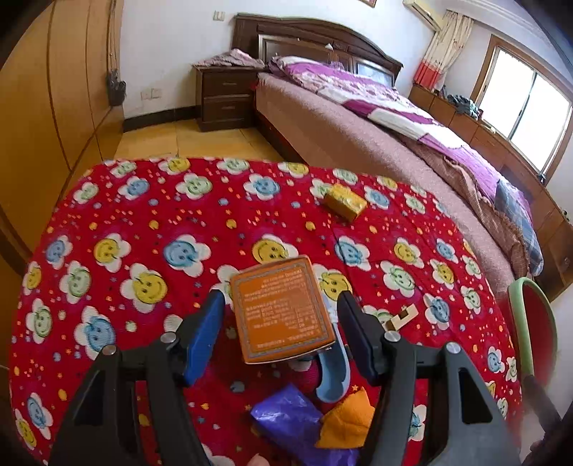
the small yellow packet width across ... 0.04 m
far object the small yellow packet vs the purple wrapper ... The small yellow packet
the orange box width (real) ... 0.04 m
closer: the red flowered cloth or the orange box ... The orange box
